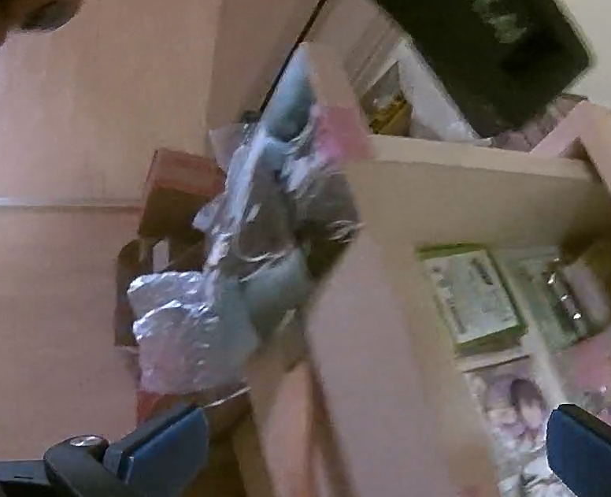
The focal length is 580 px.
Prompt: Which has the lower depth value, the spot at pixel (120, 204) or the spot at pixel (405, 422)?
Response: The spot at pixel (405, 422)

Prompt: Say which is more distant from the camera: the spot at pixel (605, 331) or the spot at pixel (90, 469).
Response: The spot at pixel (605, 331)

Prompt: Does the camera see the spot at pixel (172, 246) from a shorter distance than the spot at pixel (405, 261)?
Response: Nope

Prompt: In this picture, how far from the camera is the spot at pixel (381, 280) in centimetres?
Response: 20.9 cm

